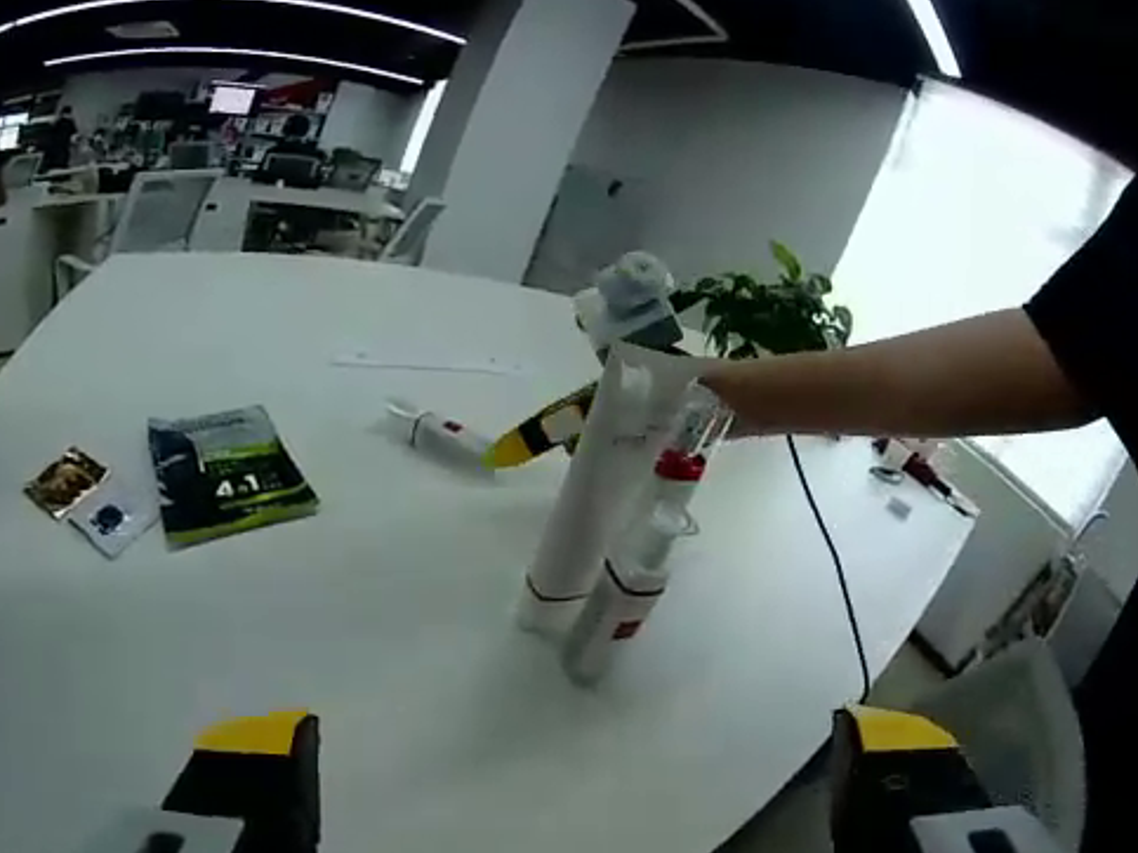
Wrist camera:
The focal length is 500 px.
### The potted plant near (x=755, y=319) and the white bottle near (x=634, y=571): distance, in m? No need to be exact.
0.90 meters

### From the camera's point of view, is the potted plant near (x=755, y=319) or the white bottle near (x=634, y=571) farther away?
the potted plant

### What's the grasp width for the white bottle near (x=634, y=571), in m? No need to be exact.
0.03 meters

